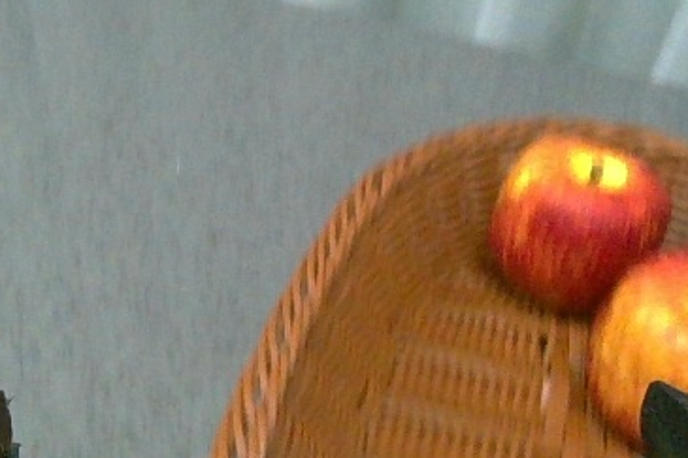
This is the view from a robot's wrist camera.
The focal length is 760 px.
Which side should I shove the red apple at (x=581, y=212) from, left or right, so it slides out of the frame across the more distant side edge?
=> right
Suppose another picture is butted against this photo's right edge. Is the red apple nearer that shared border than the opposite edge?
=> yes
